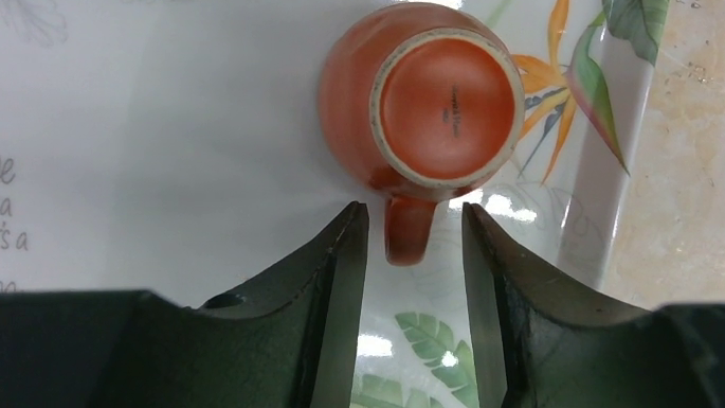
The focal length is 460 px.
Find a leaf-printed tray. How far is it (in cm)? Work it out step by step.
Location: (161, 12)
Edge pixels: (0, 155), (633, 155)
Apparent span = 633 − 0 = 633 px
Actual span ≈ 21.0 cm
Depth = focal length × actual span / apparent span = 460 × 21.0 / 633 = 15.3 cm
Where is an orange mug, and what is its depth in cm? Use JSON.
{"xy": [420, 86], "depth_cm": 10.6}
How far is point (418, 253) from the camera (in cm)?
14.0
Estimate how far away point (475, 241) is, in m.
0.11
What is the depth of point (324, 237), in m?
0.11
